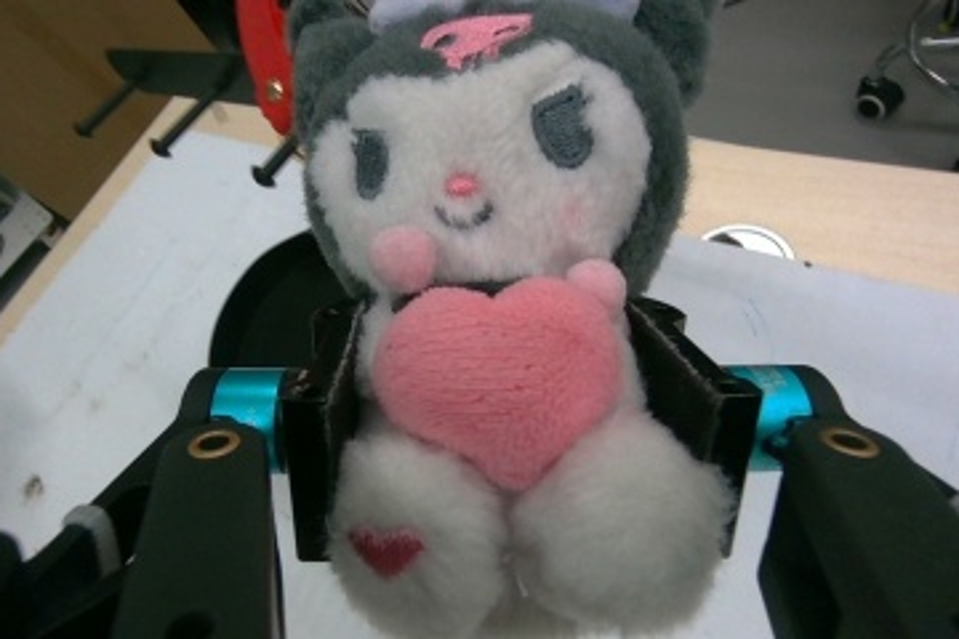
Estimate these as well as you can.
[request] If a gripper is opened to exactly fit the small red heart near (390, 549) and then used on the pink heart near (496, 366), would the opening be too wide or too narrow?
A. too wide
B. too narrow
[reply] B
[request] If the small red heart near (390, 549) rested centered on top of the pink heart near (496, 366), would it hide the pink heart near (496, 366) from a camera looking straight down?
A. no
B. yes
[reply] A
